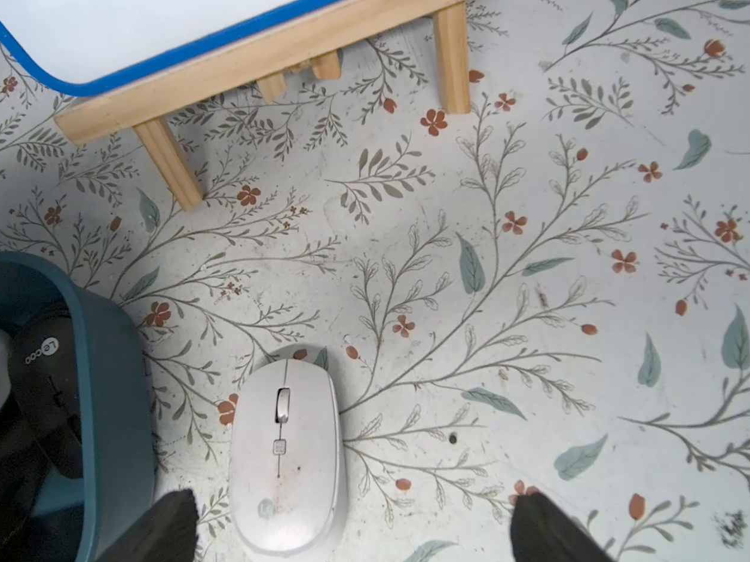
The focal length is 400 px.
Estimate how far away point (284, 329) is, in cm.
24.3
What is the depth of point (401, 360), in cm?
23.2
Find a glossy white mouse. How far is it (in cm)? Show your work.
Pixel: (285, 474)
Opposite edges: (229, 471), (343, 462)
Span in the image = √((343 - 229)² + (471 - 462)²) = 114 px
Actual span ≈ 5.8 cm
Depth = focal length · actual span / span in the image = 400 · 5.8 / 114 = 20.4 cm
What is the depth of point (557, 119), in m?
0.25
